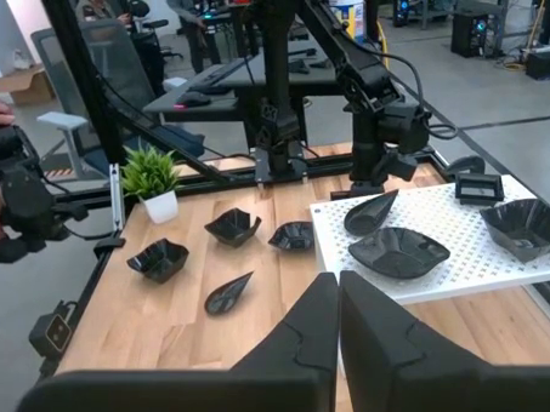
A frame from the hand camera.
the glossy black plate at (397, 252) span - 0.109m
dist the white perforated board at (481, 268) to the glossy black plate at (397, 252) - 0.100m
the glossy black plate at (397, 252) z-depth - 0.444m
